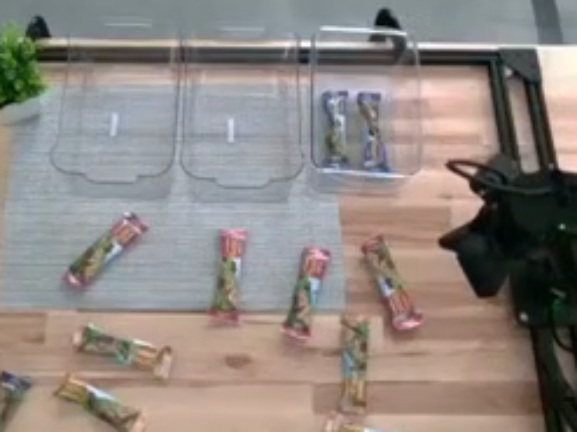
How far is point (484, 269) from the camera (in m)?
0.78
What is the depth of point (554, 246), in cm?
78.9
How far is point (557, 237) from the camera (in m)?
0.78
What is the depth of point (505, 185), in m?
0.80
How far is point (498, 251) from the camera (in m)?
0.81
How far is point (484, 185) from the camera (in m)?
0.79
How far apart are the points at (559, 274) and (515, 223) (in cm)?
16.5
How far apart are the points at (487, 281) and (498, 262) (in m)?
0.03
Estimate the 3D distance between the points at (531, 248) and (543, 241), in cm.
2.0
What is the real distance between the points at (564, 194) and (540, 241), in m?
0.11
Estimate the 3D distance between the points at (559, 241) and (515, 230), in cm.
4.5
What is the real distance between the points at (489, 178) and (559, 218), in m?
0.11
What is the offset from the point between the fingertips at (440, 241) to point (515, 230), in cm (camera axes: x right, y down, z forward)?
4.9, -2.2, -10.2
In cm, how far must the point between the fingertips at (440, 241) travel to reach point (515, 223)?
11.7
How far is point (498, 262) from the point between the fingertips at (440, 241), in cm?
11.8
